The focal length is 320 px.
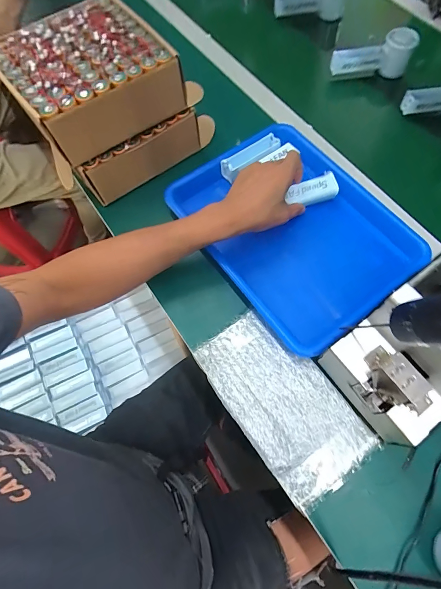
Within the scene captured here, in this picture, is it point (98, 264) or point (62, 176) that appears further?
point (62, 176)

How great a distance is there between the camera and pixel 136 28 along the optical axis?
1.496 ft

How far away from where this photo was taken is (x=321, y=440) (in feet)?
1.205

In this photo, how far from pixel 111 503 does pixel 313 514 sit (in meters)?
0.213

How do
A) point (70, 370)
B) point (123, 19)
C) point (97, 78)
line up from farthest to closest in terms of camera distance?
1. point (70, 370)
2. point (123, 19)
3. point (97, 78)

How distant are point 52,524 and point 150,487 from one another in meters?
0.210

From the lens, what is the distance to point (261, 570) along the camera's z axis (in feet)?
1.606

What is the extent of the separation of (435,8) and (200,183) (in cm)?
63.1

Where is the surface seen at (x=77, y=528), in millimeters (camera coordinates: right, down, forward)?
(-107, 180, 249)

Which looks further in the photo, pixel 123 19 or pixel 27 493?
pixel 123 19

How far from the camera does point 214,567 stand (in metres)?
0.483

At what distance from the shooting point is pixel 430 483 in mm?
339

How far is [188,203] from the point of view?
1.729 ft

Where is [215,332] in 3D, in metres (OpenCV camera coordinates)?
(-0.003, 0.053, 0.434)

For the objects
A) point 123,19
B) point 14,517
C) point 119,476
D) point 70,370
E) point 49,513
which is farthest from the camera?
point 70,370

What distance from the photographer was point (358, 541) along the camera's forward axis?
33.0 cm

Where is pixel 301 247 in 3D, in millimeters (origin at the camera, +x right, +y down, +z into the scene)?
(129, -70, 490)

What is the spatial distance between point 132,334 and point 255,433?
556 millimetres

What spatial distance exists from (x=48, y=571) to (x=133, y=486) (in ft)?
0.568

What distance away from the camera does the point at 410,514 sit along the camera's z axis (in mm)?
331

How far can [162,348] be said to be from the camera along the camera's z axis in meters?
0.827

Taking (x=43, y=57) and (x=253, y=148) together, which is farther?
(x=253, y=148)

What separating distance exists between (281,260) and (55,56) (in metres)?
0.393
